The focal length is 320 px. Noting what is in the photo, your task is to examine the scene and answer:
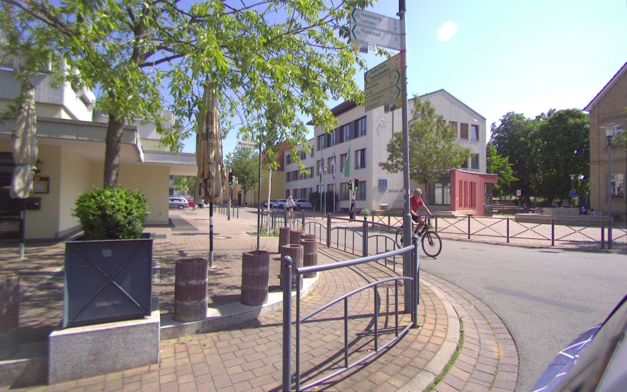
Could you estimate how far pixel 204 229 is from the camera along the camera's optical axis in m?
13.1

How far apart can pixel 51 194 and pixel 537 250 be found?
51.0 ft

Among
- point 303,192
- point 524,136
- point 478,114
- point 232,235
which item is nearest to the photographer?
point 232,235

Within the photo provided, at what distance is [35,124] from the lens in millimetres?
6619

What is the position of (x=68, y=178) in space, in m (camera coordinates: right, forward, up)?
(-7.88, 10.59, 0.43)

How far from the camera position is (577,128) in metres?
40.6

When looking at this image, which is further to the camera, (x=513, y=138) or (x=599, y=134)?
(x=513, y=138)

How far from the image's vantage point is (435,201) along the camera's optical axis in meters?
34.2

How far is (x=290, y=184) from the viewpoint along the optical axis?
61367 millimetres

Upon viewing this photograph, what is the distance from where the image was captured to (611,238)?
1489 centimetres

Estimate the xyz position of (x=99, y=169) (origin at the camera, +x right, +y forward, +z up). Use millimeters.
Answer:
(-9199, 14216, 978)

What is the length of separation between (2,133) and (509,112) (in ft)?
193

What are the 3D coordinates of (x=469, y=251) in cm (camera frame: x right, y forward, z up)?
(489, 991, -174)

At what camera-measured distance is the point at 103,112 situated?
14.0m

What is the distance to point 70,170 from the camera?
10894 millimetres

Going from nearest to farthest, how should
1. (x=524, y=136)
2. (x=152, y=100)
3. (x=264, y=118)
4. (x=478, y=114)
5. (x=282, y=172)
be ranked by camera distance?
1. (x=152, y=100)
2. (x=264, y=118)
3. (x=478, y=114)
4. (x=524, y=136)
5. (x=282, y=172)

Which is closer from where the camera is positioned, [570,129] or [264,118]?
[264,118]

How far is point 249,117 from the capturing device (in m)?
8.51

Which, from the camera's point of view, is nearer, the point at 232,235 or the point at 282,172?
the point at 232,235

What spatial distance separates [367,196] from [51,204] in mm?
26681

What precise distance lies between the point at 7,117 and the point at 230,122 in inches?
176

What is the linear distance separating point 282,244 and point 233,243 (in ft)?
7.07

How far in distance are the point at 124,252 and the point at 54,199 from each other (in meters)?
4.08
